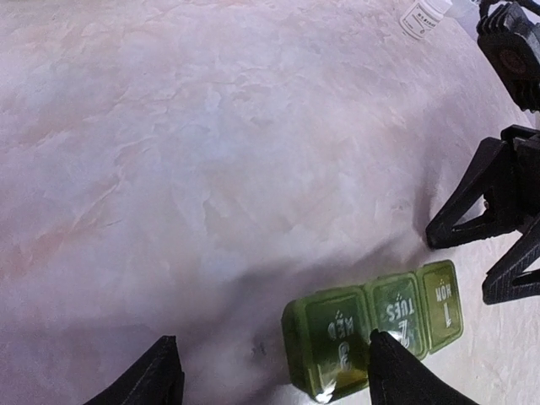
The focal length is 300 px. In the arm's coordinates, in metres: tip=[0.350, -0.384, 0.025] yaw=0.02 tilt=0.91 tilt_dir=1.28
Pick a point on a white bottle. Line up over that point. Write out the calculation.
White bottle: pixel (424, 14)
Spot straight below the gripper: (259, 346)
Error right in the image ~ 0.165 m
Error up in the image ~ 0.274 m
Image right, in the arm's axes = (cos(yaw), sin(yaw)) = (cos(0.02), sin(0.02)) = (1.000, 0.020)
Image up, in the arm's axes = (-sin(yaw), cos(yaw)) = (-0.020, 1.000)
Move = error right * image right + error up * image up = 0.165 * (1.000, 0.020) + 0.274 * (-0.020, 1.000) = (0.160, 0.277) m
Goal = tip + move = (0.350, -0.384) + (0.160, 0.277) = (0.510, -0.107) m
Length of the move = sqrt(0.160**2 + 0.277**2) = 0.320 m
Lined up to begin with (within 0.02 m)? 0.320 >= 0.02, so no
